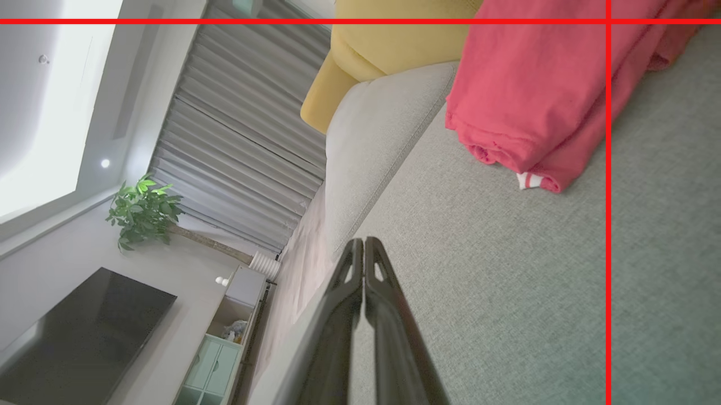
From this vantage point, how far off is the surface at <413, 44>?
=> Roughly 0.73 m from the viewpoint.
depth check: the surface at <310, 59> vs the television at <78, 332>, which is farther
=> The surface at <310, 59>.
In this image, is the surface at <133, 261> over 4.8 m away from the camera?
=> no
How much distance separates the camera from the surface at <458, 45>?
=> Close to 0.55 m.
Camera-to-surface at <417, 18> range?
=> Roughly 0.57 m.
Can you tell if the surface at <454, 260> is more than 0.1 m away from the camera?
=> yes
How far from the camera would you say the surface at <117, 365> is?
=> Roughly 1.93 m from the viewpoint.
